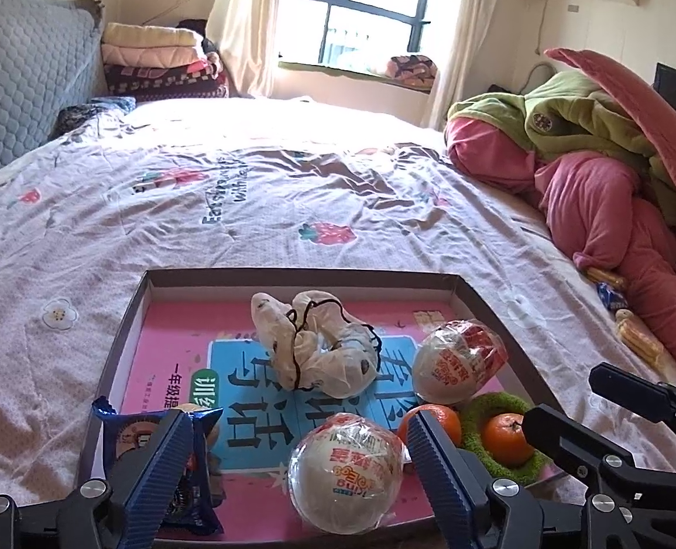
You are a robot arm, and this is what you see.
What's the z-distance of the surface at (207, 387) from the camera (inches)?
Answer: 8.8 in.
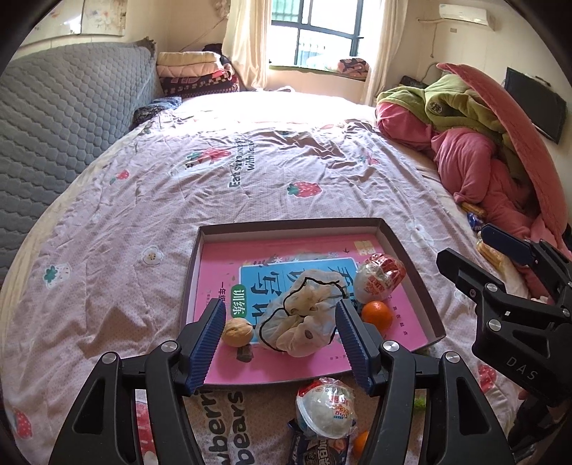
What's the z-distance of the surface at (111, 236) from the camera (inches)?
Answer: 12.2 in.
